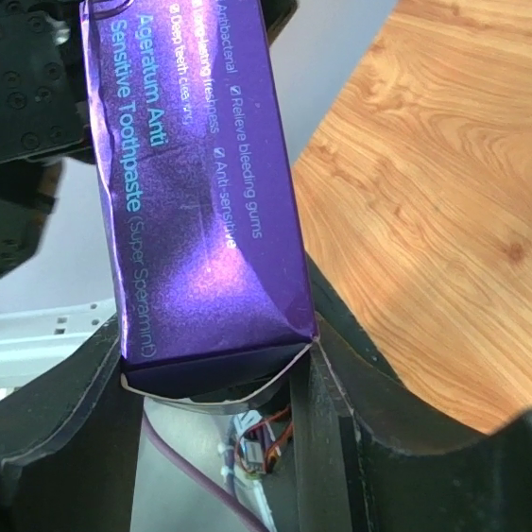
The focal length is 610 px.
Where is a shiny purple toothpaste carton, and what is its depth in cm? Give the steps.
Location: (211, 281)
Endpoints: (98, 169), (283, 139)
Size in pixels = √((283 - 98)² + (169 - 139)²) = 187 px
Physical size ≈ 3.7 cm
Depth = focal length · physical size / size in pixels = 610 · 3.7 / 187 = 12.1 cm
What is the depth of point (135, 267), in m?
0.118
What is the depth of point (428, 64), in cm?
54.9
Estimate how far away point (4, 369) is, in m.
0.484
